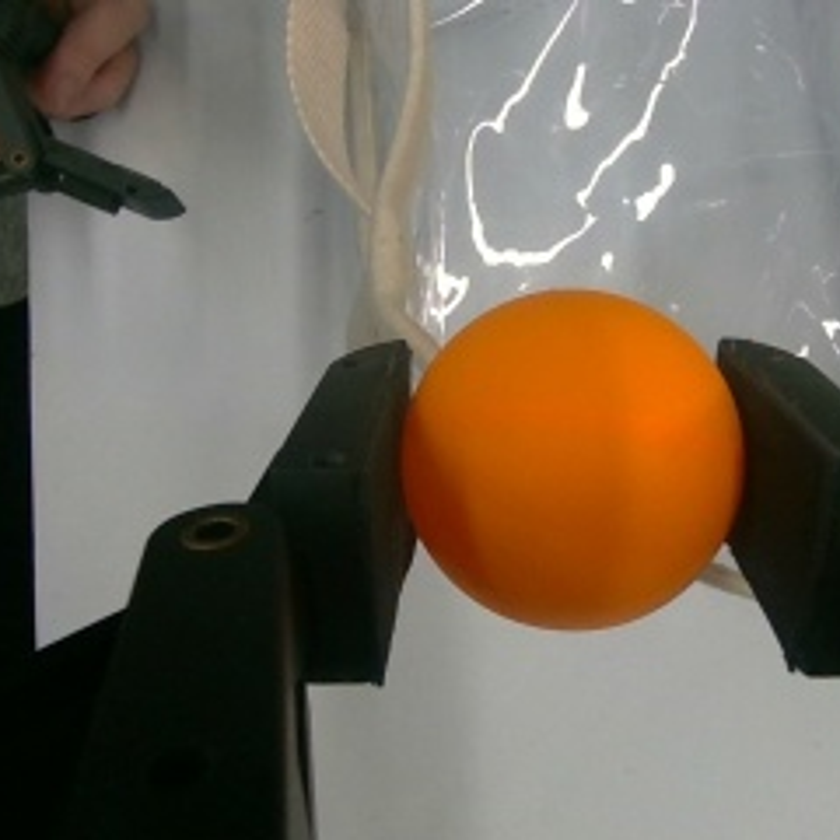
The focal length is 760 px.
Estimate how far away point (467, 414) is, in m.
0.09
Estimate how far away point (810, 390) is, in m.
0.09
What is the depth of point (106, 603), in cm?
32.4
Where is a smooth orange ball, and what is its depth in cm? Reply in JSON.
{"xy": [568, 432], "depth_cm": 9.0}
